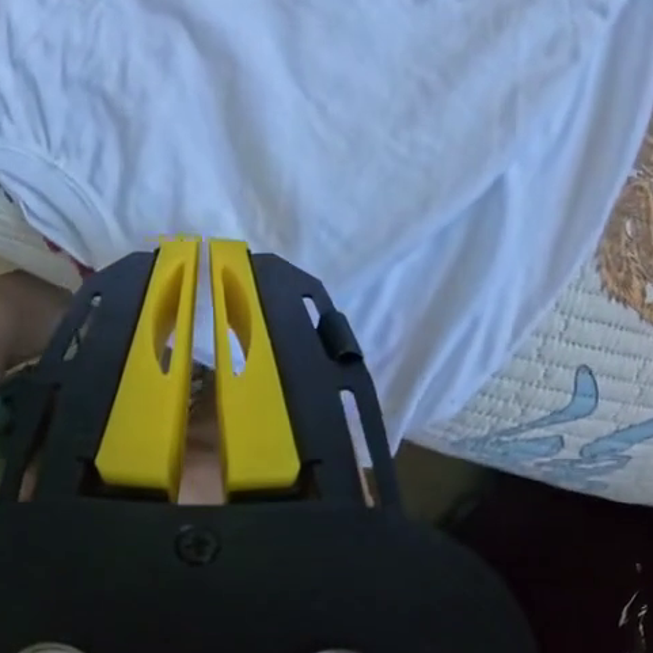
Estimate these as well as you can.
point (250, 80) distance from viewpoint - 0.162 m.
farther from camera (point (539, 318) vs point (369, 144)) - Point (539, 318).
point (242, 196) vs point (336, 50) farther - Point (242, 196).
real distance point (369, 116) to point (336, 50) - 0.036 m.
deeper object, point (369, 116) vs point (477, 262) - Point (477, 262).
